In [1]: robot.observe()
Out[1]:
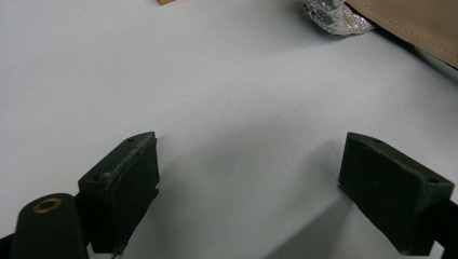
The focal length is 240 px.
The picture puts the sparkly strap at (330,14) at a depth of 0.138 m.
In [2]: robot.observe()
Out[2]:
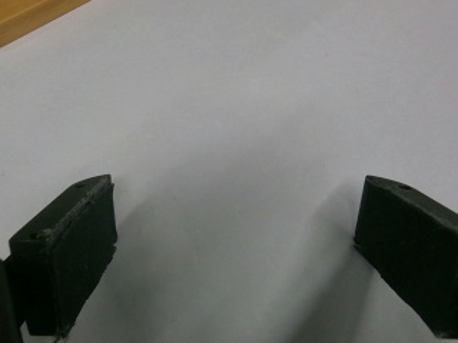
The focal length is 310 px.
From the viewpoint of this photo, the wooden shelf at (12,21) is 0.137 m away.
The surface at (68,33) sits 0.152 m from the camera.
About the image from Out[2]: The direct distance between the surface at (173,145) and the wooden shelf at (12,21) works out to 0.098 m.
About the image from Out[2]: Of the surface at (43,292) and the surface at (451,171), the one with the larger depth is the surface at (451,171).
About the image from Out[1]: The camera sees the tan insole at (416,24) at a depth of 0.139 m.
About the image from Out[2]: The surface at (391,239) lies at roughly 0.082 m from the camera.
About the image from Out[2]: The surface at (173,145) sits 0.127 m from the camera.
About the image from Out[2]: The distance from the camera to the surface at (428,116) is 0.141 m.
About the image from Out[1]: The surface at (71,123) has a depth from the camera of 0.126 m.
